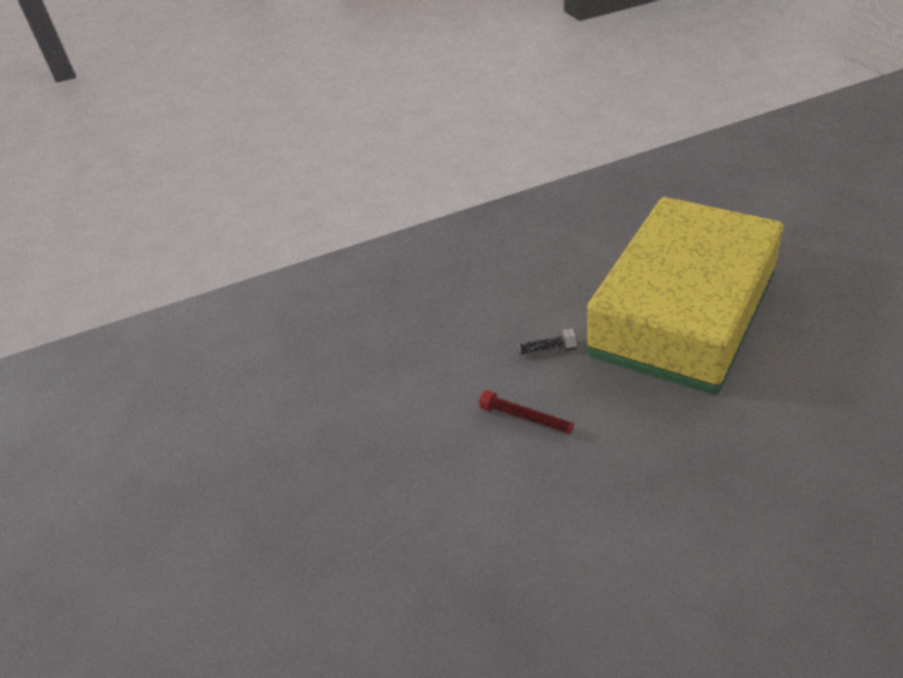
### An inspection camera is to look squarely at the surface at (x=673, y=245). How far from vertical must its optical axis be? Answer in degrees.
0

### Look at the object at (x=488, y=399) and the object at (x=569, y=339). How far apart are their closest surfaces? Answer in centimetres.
3.0

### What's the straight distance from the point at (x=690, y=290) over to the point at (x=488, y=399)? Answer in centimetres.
10.7

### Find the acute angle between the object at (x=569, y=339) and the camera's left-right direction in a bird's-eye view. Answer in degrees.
9

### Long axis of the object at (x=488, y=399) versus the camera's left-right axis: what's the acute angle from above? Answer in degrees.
30

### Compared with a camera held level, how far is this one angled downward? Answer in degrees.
42

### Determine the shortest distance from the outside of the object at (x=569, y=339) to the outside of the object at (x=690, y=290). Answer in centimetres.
0.5

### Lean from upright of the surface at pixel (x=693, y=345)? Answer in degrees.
2

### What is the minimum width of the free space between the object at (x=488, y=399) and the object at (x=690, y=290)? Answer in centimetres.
4.5

